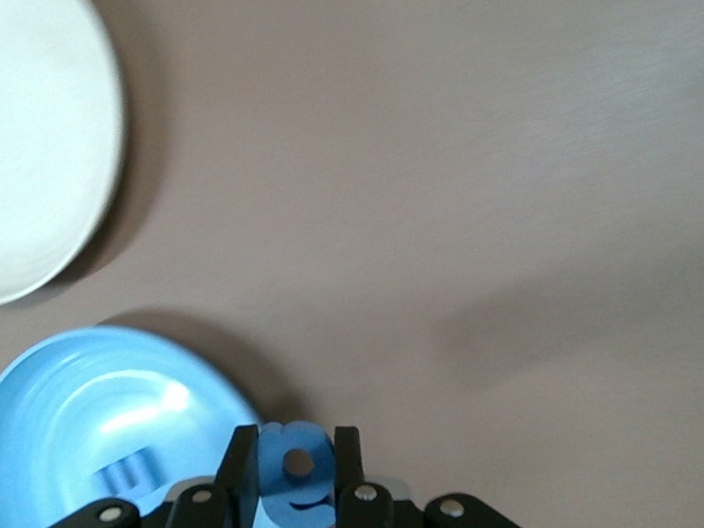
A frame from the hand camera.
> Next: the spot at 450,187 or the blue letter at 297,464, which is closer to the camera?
The blue letter at 297,464
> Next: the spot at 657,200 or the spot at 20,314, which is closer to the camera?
The spot at 657,200
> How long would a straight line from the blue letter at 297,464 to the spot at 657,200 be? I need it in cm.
Around 18.2 cm
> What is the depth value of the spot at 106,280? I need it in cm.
Around 27.0 cm
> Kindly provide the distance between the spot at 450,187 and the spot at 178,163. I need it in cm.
Around 13.8 cm
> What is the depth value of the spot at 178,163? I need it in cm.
Around 25.8 cm
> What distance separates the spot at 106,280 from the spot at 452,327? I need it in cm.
Around 18.6 cm
